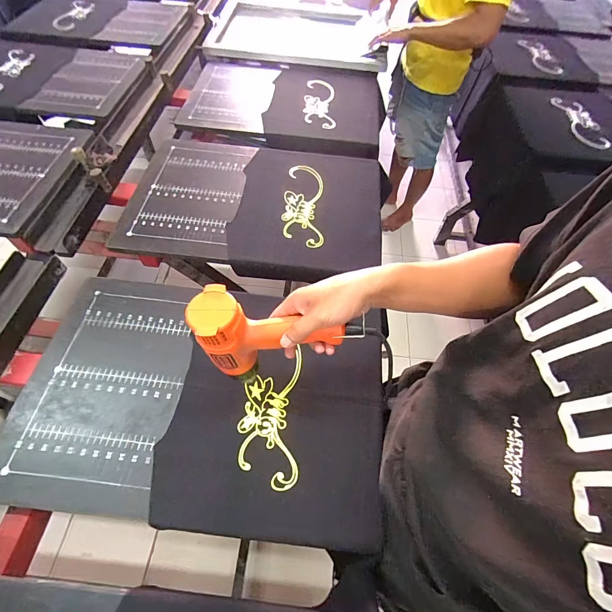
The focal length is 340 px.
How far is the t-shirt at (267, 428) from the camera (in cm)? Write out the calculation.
Edges: (153, 448), (381, 447)
True size ≈ 37.7 cm
Size in pixels = √((381 - 153)² + (448 - 447)²) = 228 px
Distance from the camera = focal length · true size / size in pixels = 340 · 37.7 / 228 = 56.2 cm
